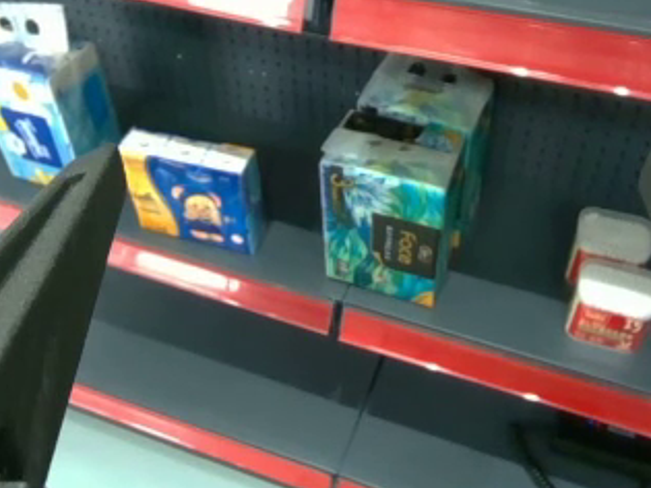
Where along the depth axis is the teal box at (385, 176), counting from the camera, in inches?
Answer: The depth of the teal box at (385, 176) is 26 inches.
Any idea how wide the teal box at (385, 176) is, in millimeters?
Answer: The teal box at (385, 176) has a width of 132 millimeters.
